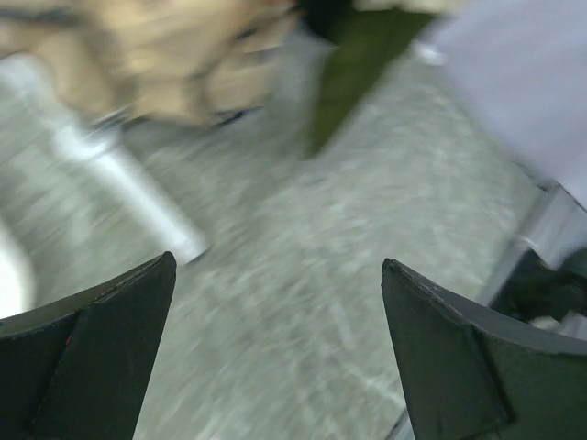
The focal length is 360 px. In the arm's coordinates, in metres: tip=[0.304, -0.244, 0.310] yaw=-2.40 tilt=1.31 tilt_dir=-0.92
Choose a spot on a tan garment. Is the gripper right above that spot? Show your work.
Tan garment: pixel (186, 61)
Going straight down, the gripper lands at: (206, 336)
Error right in the image ≈ -0.056 m
Error up in the image ≈ 0.180 m
Image right, in the arm's axes = (cos(yaw), sin(yaw)) = (cos(-2.40), sin(-2.40)) = (-0.737, -0.675)
Image up, in the arm's axes = (-sin(yaw), cos(yaw)) = (0.675, -0.737)
Move = error right * image right + error up * image up = -0.056 * (-0.737, -0.675) + 0.180 * (0.675, -0.737) = (0.163, -0.095) m
Target = tip + move = (0.304, -0.244) + (0.163, -0.095) = (0.467, -0.339) m
Length of the move = sqrt(0.163^2 + (-0.095)^2) = 0.189 m
Lined up (within 0.02 m)? 0.189 >= 0.02, so no
